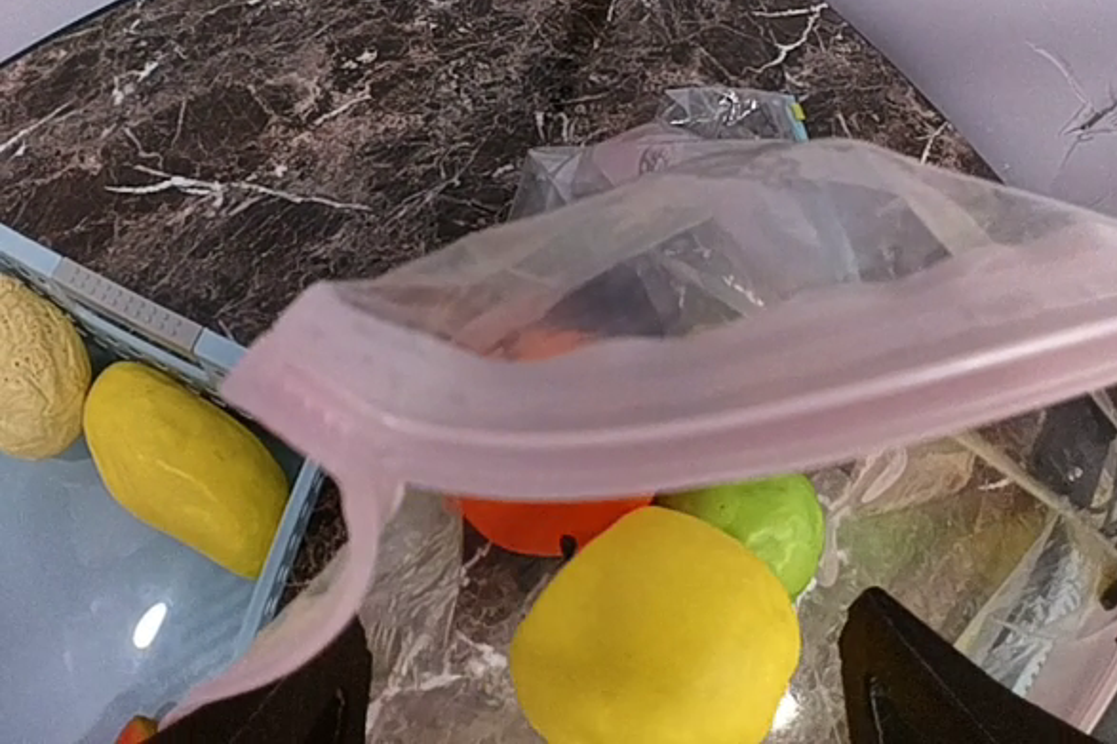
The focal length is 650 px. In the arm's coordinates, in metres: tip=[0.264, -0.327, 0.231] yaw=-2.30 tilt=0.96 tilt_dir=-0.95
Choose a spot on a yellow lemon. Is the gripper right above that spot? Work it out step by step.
Yellow lemon: pixel (661, 640)
Where the gripper would land: (537, 631)
Offset right in the image ≈ 0.025 m
Offset up in the image ≈ -0.002 m
Image right, in the arm's axes = (cos(yaw), sin(yaw)) = (cos(-2.30), sin(-2.30)) = (-0.666, -0.746)
Image up, in the arm's axes = (-sin(yaw), cos(yaw)) = (0.746, -0.666)
Move = offset right × image right + offset up × image up = 0.025 × (-0.666, -0.746) + (-0.002) × (0.746, -0.666) = (-0.018, -0.017) m
Goal = tip + move = (0.264, -0.327) + (-0.018, -0.017) = (0.246, -0.344) m
Length of the move = √((-0.018)² + (-0.017)²) = 0.025 m
Lined up (within 0.02 m)? 0.025 ≥ 0.02, so no
